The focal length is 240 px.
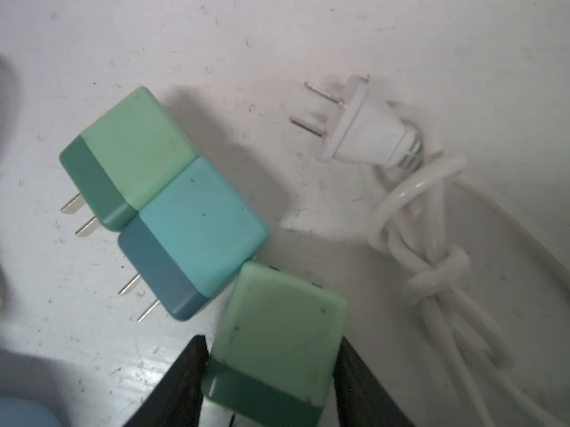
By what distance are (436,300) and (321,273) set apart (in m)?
0.042

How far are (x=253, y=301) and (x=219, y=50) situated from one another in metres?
0.117

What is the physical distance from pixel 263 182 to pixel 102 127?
0.227 feet

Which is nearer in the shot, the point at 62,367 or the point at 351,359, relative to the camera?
the point at 351,359

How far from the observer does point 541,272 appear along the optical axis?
0.105m

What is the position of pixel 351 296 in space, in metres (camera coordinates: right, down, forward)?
(0.028, 0.033, 0.106)

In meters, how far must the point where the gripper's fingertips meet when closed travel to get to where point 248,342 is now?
0.019

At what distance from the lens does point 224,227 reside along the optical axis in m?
0.085

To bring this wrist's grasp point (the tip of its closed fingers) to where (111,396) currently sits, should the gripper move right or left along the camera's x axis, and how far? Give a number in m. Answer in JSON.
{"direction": "left", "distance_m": 0.070}

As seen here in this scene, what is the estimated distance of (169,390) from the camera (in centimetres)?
6.6

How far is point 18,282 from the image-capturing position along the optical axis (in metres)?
0.110

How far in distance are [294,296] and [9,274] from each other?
14.4 centimetres

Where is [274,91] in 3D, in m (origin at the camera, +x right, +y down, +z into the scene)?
(-0.006, -0.057, 0.118)

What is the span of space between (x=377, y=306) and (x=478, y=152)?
0.078 metres

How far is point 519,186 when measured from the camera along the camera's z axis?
0.110 m

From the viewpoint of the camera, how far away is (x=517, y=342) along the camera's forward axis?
0.336 feet

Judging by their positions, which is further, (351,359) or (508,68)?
(508,68)

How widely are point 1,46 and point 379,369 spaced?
254mm

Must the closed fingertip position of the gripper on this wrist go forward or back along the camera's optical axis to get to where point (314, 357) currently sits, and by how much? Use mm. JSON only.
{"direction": "back", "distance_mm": 17}

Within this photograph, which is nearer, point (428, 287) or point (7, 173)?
point (428, 287)

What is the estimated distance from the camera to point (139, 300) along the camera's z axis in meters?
0.108

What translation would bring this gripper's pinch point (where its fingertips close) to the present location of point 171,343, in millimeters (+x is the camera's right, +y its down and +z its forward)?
(-44, 6, 11)

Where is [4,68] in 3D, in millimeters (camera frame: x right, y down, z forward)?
(-161, -78, 124)

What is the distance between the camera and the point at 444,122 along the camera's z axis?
11.4 cm

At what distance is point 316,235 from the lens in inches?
4.30
